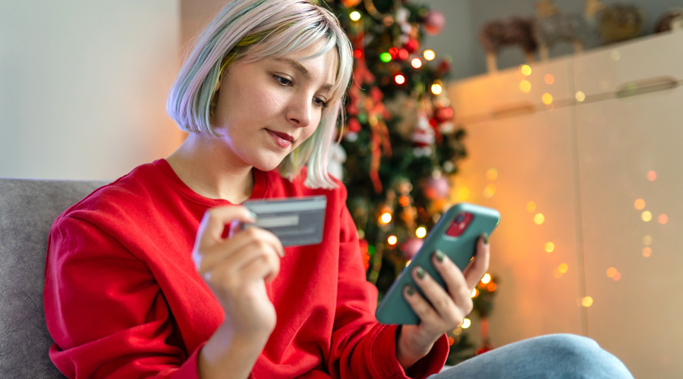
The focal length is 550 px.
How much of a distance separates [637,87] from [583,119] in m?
0.21

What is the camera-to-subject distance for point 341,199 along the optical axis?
42.3 inches

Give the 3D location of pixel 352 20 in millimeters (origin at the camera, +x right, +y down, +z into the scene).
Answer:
(37, -567, 1838)

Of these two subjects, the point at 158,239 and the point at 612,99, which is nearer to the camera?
the point at 158,239

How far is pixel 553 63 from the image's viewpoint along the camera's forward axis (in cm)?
210

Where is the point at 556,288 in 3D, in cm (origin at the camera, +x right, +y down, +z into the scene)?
(82, 38, 208)

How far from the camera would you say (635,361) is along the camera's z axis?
1.85m

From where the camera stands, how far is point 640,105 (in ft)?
6.05

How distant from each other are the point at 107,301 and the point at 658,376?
1.78 meters

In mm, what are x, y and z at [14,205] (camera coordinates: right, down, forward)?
(-516, 26, 864)

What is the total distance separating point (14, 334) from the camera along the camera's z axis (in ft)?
2.61

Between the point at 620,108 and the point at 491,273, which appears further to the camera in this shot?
the point at 491,273

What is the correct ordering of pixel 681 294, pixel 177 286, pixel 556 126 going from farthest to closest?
pixel 556 126
pixel 681 294
pixel 177 286

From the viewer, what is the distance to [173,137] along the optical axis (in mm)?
1561

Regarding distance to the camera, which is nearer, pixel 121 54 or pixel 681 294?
pixel 121 54

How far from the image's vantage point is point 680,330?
5.75ft

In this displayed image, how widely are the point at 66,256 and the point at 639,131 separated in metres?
1.79

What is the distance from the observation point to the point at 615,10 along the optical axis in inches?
80.7

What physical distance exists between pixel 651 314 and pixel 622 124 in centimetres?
65

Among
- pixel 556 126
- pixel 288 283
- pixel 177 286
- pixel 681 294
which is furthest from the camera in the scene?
pixel 556 126

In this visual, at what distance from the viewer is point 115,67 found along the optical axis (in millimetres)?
1413

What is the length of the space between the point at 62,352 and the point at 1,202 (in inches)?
10.7

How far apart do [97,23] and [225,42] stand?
69 centimetres
